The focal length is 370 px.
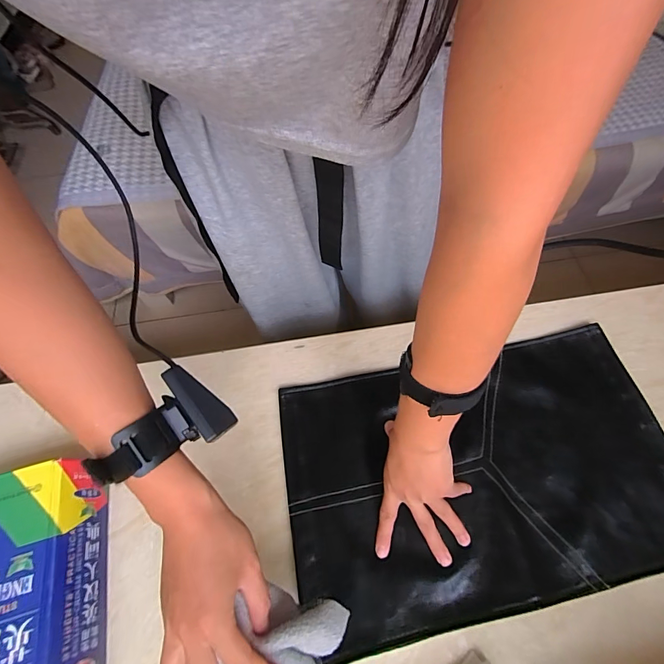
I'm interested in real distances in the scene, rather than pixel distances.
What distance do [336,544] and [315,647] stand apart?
0.105 metres

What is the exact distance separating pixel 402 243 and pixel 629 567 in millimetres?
467

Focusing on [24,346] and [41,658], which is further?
[41,658]

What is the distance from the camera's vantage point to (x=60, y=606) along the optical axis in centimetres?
35.7

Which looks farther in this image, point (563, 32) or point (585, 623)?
point (585, 623)

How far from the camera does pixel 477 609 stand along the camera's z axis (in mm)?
367

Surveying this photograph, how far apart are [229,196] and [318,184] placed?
3.93 inches

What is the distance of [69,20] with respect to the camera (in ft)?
0.504

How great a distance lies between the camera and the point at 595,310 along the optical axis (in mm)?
496

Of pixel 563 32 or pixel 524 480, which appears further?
pixel 524 480

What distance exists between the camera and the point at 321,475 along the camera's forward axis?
1.426 ft

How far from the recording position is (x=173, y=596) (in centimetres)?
27.8

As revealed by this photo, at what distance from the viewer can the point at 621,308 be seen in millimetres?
492

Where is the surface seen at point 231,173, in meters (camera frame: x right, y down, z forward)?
(-0.106, -0.170, 0.399)

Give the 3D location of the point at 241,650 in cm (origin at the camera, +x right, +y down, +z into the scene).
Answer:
(-6.1, 22.0, 27.3)

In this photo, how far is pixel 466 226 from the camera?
16.8cm

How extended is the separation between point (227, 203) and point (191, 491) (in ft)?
0.944

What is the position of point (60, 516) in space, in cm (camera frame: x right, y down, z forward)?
(-26.0, 17.7, 38.5)

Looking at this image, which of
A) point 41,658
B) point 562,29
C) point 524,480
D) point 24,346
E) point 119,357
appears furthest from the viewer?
point 524,480

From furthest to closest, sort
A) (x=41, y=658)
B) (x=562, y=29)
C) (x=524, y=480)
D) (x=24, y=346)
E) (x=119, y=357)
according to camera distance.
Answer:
(x=524, y=480) → (x=41, y=658) → (x=119, y=357) → (x=24, y=346) → (x=562, y=29)

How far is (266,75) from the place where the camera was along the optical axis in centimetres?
17.6

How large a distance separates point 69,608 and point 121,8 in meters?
0.457

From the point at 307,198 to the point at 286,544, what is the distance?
382 mm
